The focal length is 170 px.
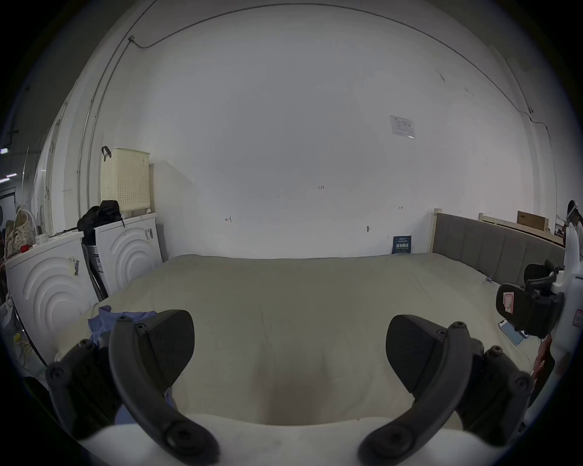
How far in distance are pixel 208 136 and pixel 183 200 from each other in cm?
50.2

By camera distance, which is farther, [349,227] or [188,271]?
[349,227]

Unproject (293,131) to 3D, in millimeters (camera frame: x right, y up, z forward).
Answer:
(9, 667, 999)

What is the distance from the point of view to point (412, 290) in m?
0.608

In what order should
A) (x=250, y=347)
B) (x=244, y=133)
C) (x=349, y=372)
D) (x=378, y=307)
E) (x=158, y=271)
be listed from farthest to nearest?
(x=244, y=133) > (x=158, y=271) > (x=378, y=307) > (x=250, y=347) > (x=349, y=372)

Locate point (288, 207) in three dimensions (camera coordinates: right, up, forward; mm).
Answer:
(-22, 168, 1107)

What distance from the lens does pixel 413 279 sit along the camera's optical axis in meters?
0.694

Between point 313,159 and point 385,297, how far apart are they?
89.1cm

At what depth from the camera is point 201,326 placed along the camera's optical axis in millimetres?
453

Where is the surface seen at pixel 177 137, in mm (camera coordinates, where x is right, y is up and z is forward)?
(-885, 749, 1004)

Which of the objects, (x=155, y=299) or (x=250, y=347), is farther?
(x=155, y=299)

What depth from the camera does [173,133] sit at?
99.5 centimetres

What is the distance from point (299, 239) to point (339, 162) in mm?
580

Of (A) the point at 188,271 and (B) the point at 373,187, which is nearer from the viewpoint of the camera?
(A) the point at 188,271

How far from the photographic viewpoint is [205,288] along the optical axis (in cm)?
69.1

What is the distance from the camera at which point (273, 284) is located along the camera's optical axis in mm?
762

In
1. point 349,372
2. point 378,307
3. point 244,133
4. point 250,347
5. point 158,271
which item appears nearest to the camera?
point 349,372

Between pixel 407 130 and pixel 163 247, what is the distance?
2.179 metres

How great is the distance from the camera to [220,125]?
98.8 cm

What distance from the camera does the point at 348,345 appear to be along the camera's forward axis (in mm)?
392

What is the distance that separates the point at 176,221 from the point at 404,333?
4.762ft

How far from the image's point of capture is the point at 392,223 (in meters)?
1.113

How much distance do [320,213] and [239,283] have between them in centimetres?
66.9
